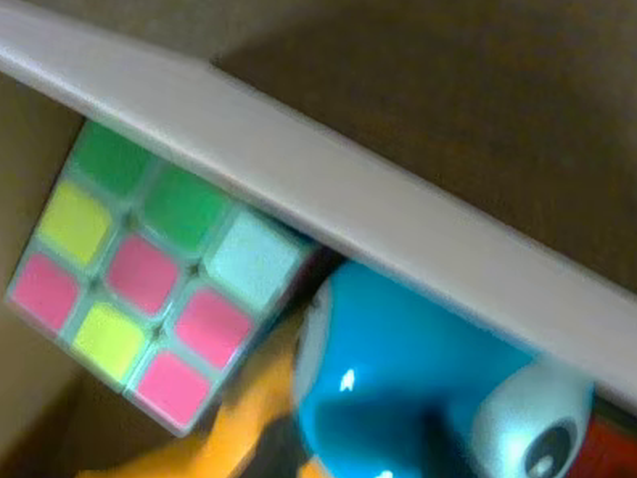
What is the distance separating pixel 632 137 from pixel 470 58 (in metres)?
0.051

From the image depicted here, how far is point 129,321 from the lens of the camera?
0.414 ft

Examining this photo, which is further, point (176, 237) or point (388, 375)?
point (176, 237)

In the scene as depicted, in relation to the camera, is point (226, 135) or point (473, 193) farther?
point (473, 193)

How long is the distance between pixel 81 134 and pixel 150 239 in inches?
1.12

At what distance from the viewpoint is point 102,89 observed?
0.081 m

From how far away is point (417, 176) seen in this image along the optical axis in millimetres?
160

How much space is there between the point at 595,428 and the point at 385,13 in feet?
0.410

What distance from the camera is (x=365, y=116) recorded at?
0.161 m

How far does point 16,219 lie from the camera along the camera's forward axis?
0.403 ft

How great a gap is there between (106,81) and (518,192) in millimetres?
115

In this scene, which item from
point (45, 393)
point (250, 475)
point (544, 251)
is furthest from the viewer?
point (45, 393)

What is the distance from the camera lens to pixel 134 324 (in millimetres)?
126

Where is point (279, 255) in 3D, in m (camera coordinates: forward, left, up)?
(0.114, 0.008, -0.004)

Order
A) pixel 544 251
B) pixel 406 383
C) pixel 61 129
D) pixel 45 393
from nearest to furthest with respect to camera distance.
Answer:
pixel 406 383 < pixel 61 129 < pixel 544 251 < pixel 45 393

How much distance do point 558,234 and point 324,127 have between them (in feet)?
0.257

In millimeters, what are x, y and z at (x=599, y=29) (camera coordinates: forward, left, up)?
(141, -78, 58)

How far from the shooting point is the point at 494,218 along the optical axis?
15.5 cm

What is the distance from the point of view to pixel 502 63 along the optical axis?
0.149 meters

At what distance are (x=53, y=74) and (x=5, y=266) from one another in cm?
7.1

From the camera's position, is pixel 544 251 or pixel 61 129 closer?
pixel 61 129

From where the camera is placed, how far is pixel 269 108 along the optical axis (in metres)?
0.159

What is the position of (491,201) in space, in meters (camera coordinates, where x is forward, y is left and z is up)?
(0.156, -0.052, 0.011)
